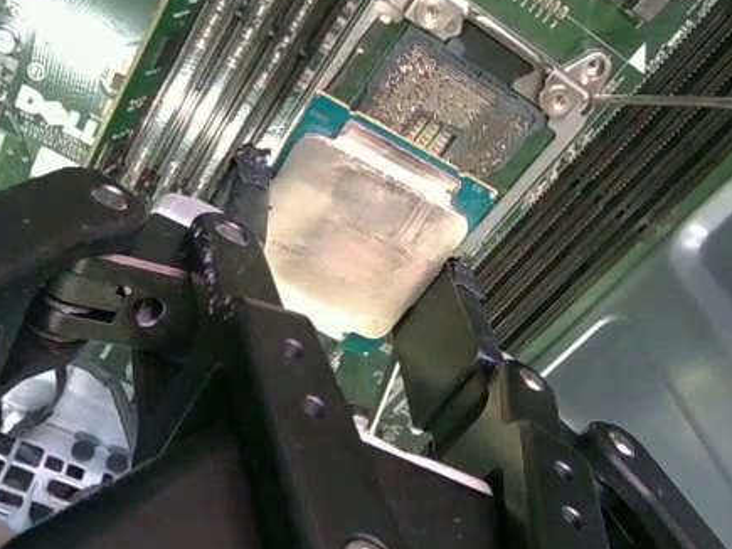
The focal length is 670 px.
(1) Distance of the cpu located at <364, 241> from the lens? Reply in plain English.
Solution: 5.7 inches or so.
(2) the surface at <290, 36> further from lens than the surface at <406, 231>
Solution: yep
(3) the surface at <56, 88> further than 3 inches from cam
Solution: yep
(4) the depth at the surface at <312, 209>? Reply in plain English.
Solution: 5.5 inches or so.
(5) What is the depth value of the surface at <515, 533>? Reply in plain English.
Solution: The camera is 3.3 inches from the surface at <515, 533>.
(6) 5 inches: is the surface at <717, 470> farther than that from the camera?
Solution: yep
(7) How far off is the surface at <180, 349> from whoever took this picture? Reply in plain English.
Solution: Approximately 4.2 inches.
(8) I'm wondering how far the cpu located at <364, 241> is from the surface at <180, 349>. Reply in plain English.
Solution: ~2.1 inches
